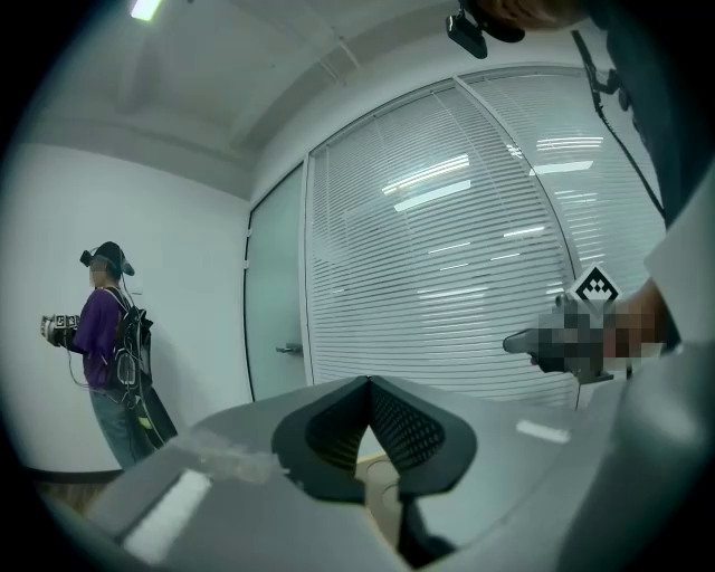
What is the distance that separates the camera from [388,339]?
1.995 feet

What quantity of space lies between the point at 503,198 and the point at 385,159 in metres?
0.539

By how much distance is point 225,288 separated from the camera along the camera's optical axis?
3.994 ft

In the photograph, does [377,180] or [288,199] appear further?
[288,199]

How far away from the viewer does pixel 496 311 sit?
0.428m

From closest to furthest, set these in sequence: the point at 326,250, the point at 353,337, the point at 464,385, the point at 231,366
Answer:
the point at 464,385 < the point at 353,337 < the point at 326,250 < the point at 231,366

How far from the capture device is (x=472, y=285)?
47.6 cm

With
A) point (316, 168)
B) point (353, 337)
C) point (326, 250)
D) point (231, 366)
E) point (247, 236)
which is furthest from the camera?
point (247, 236)

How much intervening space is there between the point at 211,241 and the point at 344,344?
4.703 feet

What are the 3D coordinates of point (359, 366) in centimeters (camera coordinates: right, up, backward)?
(-0.2, -32.9, -66.0)

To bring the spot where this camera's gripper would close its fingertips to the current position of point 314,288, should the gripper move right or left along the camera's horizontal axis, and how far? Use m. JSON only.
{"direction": "left", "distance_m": 0.237}

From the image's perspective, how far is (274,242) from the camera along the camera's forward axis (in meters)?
1.105

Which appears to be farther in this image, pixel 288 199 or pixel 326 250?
pixel 288 199

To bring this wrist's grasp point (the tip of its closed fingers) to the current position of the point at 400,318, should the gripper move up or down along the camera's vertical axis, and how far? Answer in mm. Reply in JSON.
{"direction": "down", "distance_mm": 60}

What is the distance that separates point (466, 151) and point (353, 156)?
577 millimetres

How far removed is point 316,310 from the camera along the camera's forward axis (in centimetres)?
81.1

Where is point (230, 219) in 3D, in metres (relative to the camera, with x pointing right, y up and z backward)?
(-1.211, 0.641, -1.299)

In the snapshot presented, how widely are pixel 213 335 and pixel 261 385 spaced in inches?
22.08

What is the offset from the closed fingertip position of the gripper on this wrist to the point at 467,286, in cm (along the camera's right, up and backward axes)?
(33.4, 5.7, -37.3)

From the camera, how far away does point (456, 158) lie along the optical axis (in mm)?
510

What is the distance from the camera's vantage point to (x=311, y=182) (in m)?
0.950

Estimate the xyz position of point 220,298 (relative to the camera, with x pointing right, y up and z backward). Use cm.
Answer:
(-116.1, -9.4, -117.8)

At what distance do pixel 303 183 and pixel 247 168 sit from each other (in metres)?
1.267

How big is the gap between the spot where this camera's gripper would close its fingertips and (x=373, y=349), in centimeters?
55.9

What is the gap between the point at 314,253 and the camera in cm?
86.3

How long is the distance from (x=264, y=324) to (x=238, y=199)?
4.258ft

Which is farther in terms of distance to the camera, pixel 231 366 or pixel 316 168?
pixel 231 366
